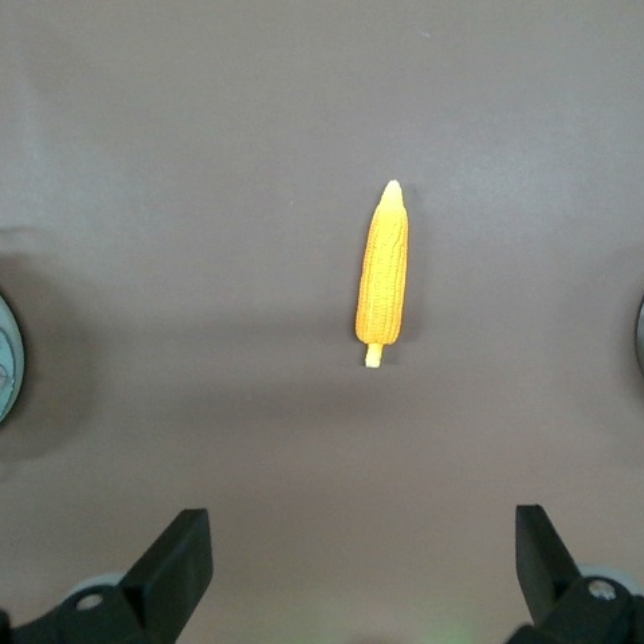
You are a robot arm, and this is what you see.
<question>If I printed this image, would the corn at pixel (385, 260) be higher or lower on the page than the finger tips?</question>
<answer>Higher.</answer>
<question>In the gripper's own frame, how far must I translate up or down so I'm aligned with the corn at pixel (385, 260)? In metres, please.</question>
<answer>0.08 m up.</answer>
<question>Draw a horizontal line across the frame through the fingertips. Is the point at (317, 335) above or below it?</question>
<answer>Above.</answer>
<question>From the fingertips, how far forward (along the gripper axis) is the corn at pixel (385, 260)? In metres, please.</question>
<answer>0.42 m.</answer>
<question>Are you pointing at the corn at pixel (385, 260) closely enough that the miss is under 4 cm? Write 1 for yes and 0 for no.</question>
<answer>0</answer>
